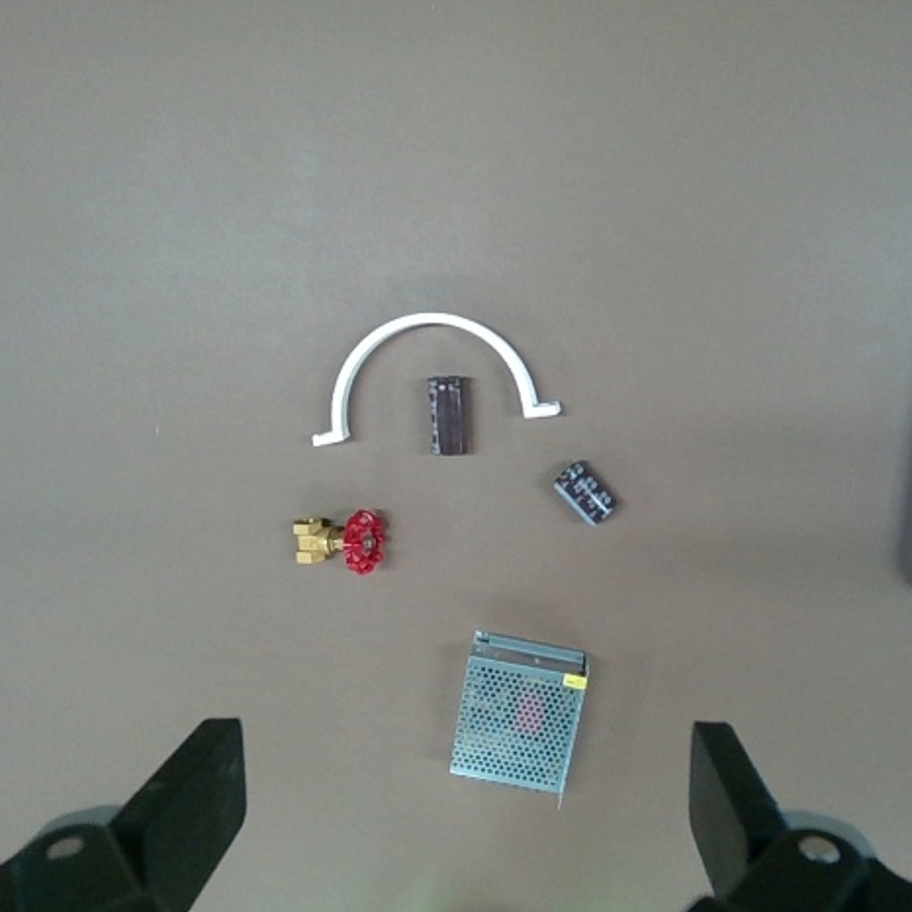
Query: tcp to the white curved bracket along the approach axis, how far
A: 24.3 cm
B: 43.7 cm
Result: B
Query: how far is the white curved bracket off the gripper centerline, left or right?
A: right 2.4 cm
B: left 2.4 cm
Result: A
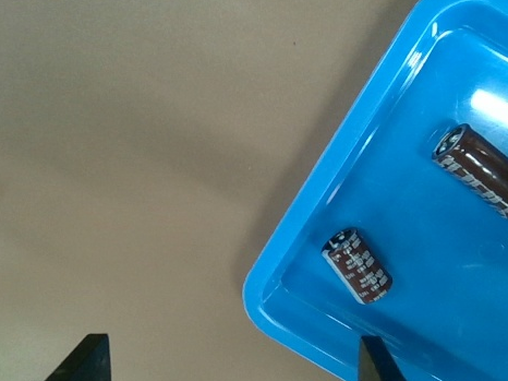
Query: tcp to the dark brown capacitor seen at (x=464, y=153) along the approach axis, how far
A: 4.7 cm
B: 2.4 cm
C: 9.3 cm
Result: C
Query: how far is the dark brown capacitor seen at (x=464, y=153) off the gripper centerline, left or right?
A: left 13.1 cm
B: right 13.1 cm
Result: B
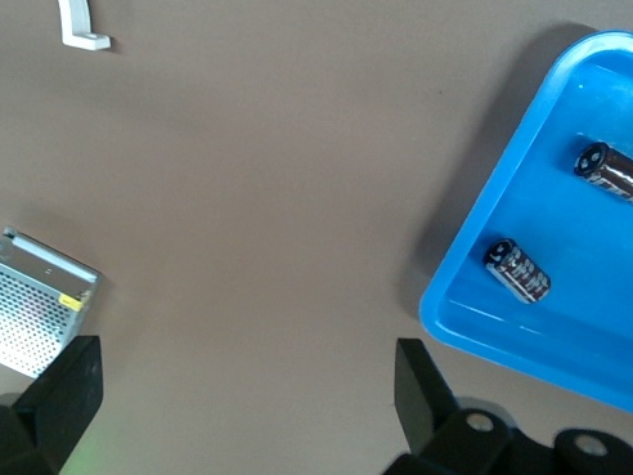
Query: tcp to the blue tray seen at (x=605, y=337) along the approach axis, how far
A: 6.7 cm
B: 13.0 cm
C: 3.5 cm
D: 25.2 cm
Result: D
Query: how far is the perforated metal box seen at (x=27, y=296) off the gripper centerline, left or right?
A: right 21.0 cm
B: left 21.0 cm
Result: B
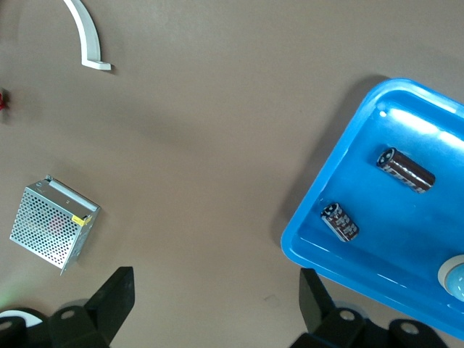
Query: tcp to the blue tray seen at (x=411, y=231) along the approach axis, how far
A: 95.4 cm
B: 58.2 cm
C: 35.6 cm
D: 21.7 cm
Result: D
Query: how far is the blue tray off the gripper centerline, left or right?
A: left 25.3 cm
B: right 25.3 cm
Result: B
